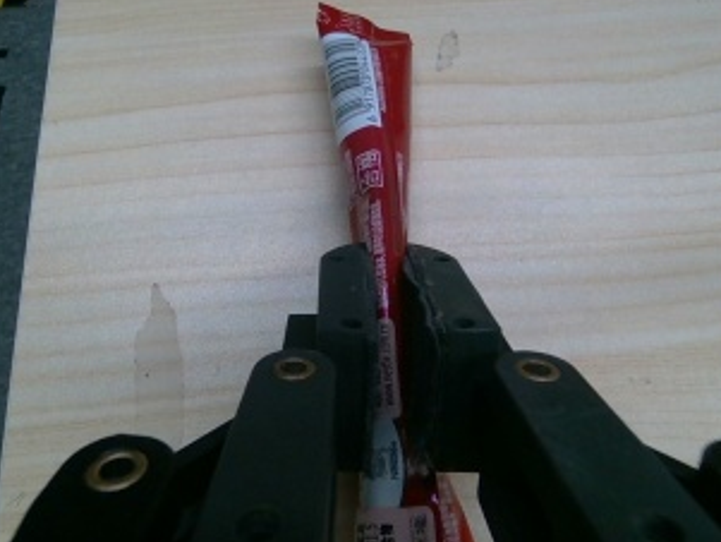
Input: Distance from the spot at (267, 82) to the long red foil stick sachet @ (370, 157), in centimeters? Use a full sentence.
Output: The straight-line distance between the long red foil stick sachet @ (370, 157) and the spot at (267, 82) is 6 centimetres.
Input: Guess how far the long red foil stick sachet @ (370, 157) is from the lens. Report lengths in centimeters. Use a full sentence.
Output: Seen from the camera, the long red foil stick sachet @ (370, 157) lies at a depth of 10 centimetres.
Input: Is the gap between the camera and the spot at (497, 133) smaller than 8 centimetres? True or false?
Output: False.
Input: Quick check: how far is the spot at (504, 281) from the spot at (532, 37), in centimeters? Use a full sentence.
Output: As the crow flies, the spot at (504, 281) to the spot at (532, 37) is 8 centimetres.
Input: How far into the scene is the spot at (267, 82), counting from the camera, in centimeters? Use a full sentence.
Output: The camera is separated from the spot at (267, 82) by 14 centimetres.
